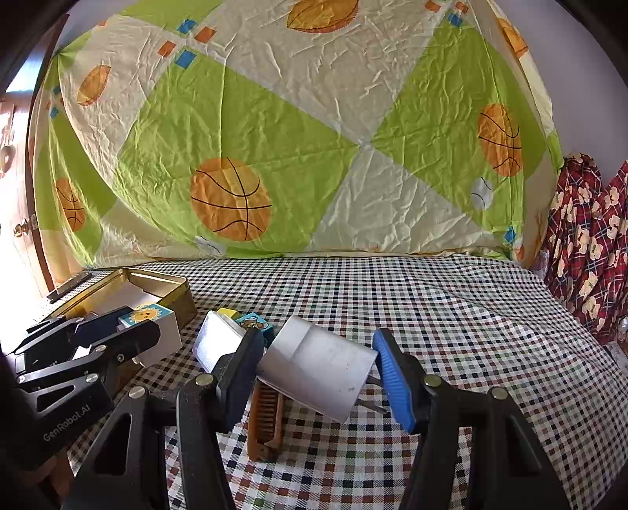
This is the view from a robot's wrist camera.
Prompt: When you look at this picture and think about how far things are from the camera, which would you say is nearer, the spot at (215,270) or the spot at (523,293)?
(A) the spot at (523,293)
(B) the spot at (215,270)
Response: (A) the spot at (523,293)

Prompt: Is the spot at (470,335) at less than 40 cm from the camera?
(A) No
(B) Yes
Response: (B) Yes

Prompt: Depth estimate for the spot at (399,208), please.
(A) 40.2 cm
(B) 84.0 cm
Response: (A) 40.2 cm

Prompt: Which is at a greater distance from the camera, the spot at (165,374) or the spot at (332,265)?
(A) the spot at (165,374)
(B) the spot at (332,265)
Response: (B) the spot at (332,265)

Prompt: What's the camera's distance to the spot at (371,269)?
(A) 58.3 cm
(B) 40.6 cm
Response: (B) 40.6 cm

